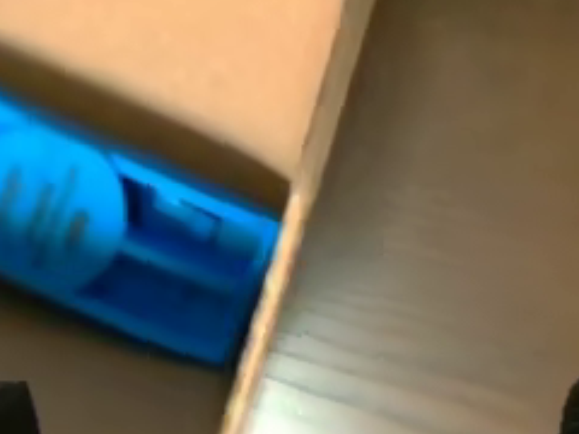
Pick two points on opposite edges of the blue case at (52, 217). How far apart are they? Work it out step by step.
Real size ≈ 5.2 cm
Edges: (22, 285), (89, 136)
Size in pixels = √((89 − 22)² + (285 − 136)²) = 163 px
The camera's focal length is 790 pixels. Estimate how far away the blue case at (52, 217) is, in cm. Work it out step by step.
Depth = focal length × real size ÷ size in pixels = 790 × 5.2 ÷ 163 = 25.2 cm
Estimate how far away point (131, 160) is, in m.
0.242
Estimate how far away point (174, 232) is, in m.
0.249
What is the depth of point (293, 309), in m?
0.271
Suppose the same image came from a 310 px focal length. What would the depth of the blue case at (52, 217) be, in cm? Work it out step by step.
Depth = focal length × real size ÷ size in pixels = 310 × 5.2 ÷ 163 = 9.9 cm
